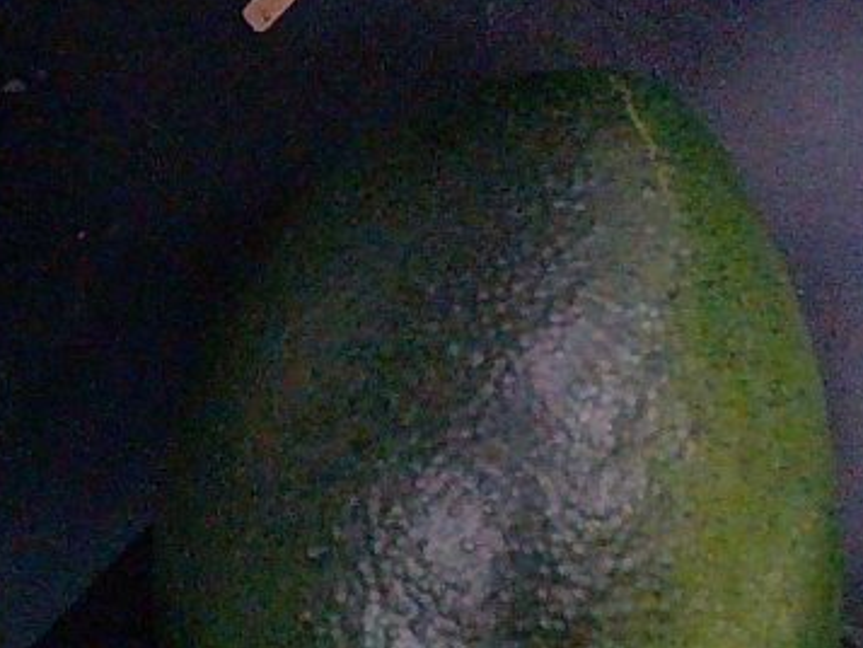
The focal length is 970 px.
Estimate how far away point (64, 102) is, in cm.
12.4
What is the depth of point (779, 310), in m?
0.070
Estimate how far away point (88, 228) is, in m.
0.125
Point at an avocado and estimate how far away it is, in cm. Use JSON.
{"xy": [504, 496], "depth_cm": 6.3}
